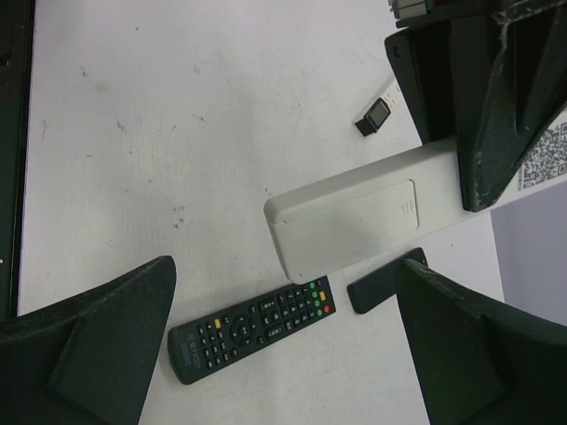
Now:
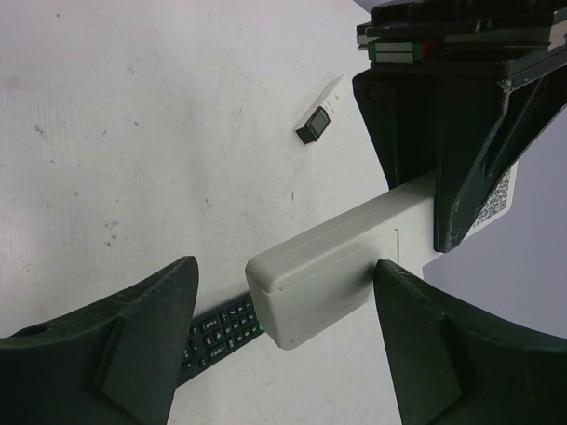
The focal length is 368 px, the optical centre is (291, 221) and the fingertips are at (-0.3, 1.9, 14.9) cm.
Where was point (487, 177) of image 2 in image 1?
[522, 130]
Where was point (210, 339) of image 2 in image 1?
[268, 320]
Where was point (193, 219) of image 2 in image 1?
[253, 207]
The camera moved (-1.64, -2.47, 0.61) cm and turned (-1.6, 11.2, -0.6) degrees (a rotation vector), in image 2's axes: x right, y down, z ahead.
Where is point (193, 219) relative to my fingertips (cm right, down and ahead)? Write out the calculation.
In image 1: (253, 207)
Lens distortion: small
With the camera's turn undone = (253, 207) rotated by (1.6, -11.2, 0.6) degrees = (178, 195)
Shift in y = 195 - 219 = -24 px
Pixels from centre = 195 - 221 = -26 px
Depth = (focal length * move down - pixels from centre * move ahead) / shift = (368 * (-2.47) - (-26) * 0.61) / (-24) = (-908.96 - (-15.86)) / (-24) = -893.1 / (-24) = 37.2 cm
Right of the camera = (x - centre x) * depth / focal length = (193 - 291) * 37.2 / 368 = -9.9 cm
Down from the camera = (y - centre y) * depth / focal length = (219 - 221) * 37.2 / 368 = -0.2 cm
Offset = (right, down, depth) - fingertips = (-9.9, -0.2, 37.2) - (-0.3, 1.9, 14.9) = (-9.6, -2.1, 22.3) cm
Would closing now pinch that exact spot? no
